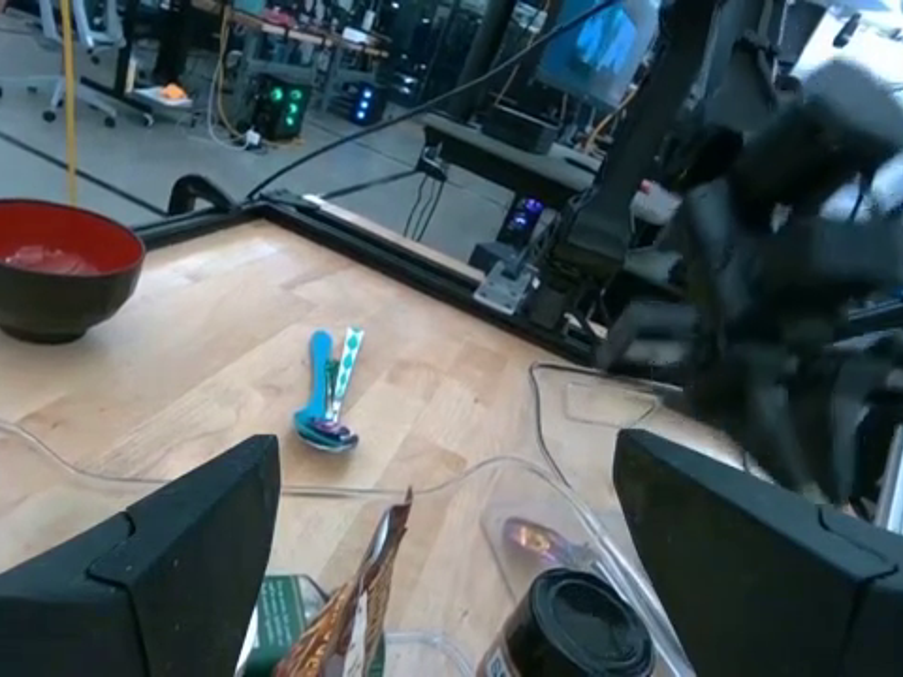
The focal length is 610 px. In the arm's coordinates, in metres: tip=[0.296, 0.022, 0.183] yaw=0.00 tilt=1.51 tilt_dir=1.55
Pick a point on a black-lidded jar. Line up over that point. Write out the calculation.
Black-lidded jar: pixel (576, 636)
Going straight down, the gripper lands: below the picture
Offset right in the picture ≈ 0.083 m
Offset up in the picture ≈ 0.047 m
Picture right, in the arm's axes = (cos(yaw), sin(yaw)) = (cos(0.00), sin(0.00)) = (1.000, 0.000)
Picture up, in the arm's axes = (-sin(yaw), cos(yaw)) = (0.000, 1.000)
Move = offset right * picture right + offset up * picture up = 0.083 * (1.000, 0.000) + 0.047 * (0.000, 1.000) = (0.083, 0.047) m
Target = tip + move = (0.296, 0.022) + (0.083, 0.047) = (0.379, 0.069) m
Distance to move = sqrt(0.083^2 + 0.047^2) = 0.095 m
Already lined up (within 0.02 m)? 0.095 >= 0.02, so no
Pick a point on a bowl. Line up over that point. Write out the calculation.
Bowl: pixel (40, 275)
Going straight down, the gripper lands: below the picture
Offset right in the picture ≈ -0.182 m
Offset up in the picture ≈ 0.241 m
Picture right, in the arm's axes = (cos(yaw), sin(yaw)) = (cos(0.00), sin(0.00)) = (1.000, 0.000)
Picture up, in the arm's axes = (-sin(yaw), cos(yaw)) = (0.000, 1.000)
Move = offset right * picture right + offset up * picture up = -0.182 * (1.000, 0.000) + 0.241 * (0.000, 1.000) = (-0.182, 0.241) m
Target = tip + move = (0.296, 0.022) + (-0.182, 0.241) = (0.114, 0.263) m
Distance to move = sqrt((-0.182)^2 + 0.241^2) = 0.302 m
Already lined up (within 0.02 m)? 0.302 >= 0.02, so no
